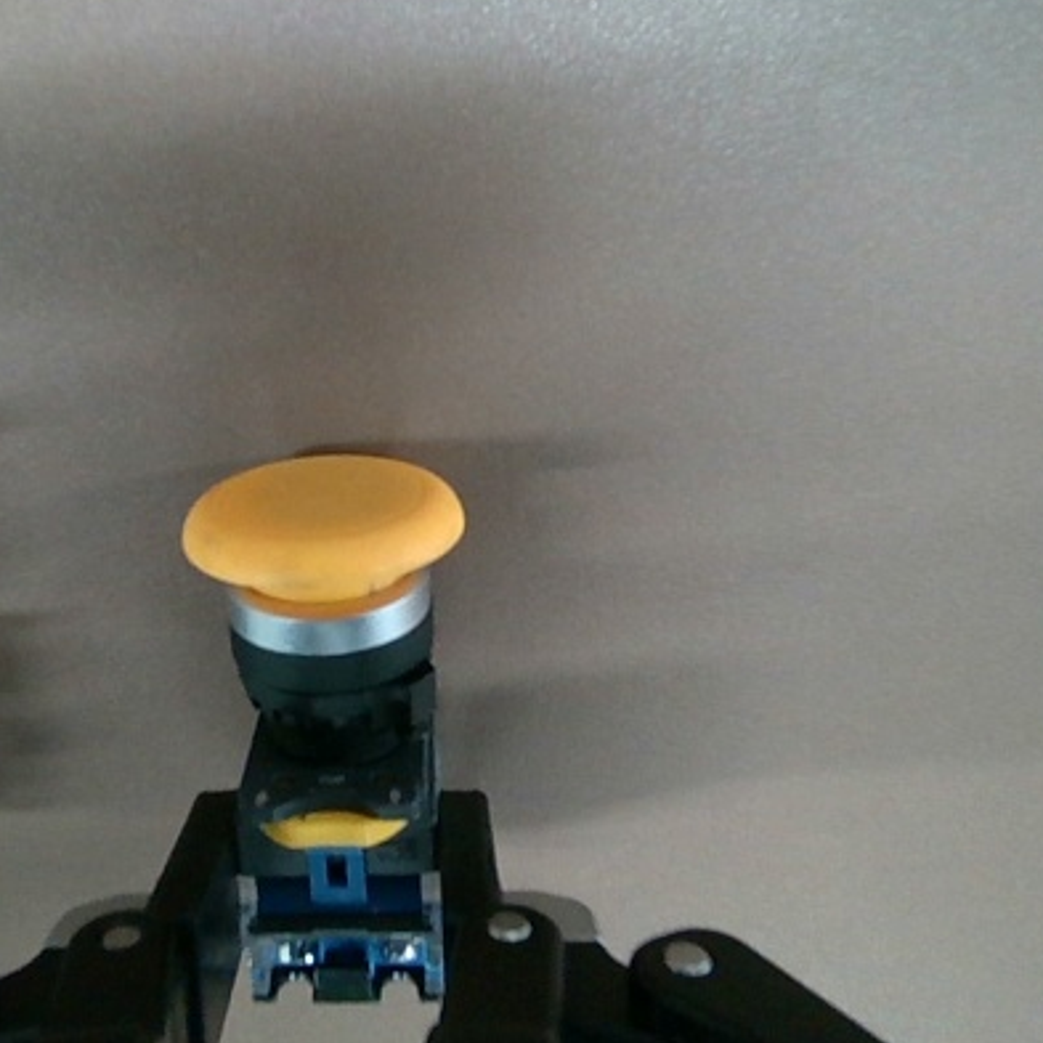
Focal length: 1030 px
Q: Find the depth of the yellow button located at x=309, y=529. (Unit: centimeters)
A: About 14.3 centimeters.
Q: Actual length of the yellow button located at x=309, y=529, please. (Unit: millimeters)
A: Maybe 40 millimeters.
